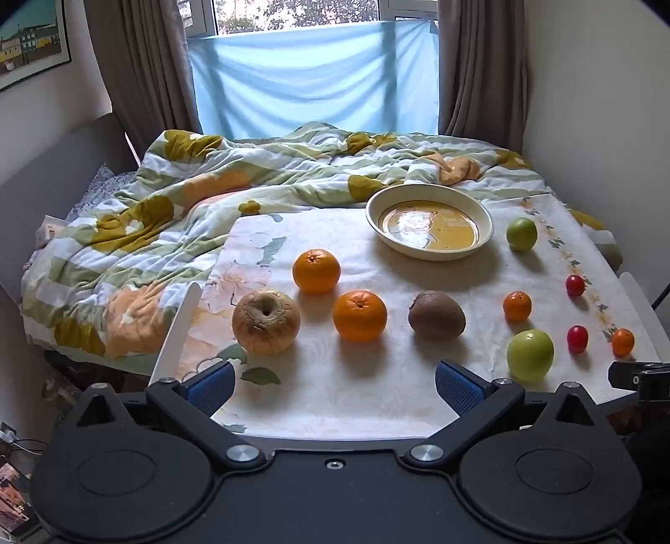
how far away is pixel 317,155 from the camera in this shot
Approx. 1100 mm.
Estimate, in the real 3D scene, the distance from pixel 336,68 to pixel 138,116.
Approx. 1035 mm.
Checking: how far is pixel 145,322 from my camera right now?
Approx. 630 mm.
Of pixel 454,52 and pixel 409,232, is the latter farther from the camera? Return a boolean.
False
Pixel 548,106 and pixel 138,116: which is further from the camera?
Pixel 138,116.
Looking at this photo, what's the depth of pixel 336,68?
Approx. 1257 mm.
How far apart, point to point, are pixel 317,155 and pixel 548,106?
Approx. 1027 mm.
If you stretched a string from pixel 454,52 straight to pixel 145,322, how long would it be?
Approx. 1586 mm.
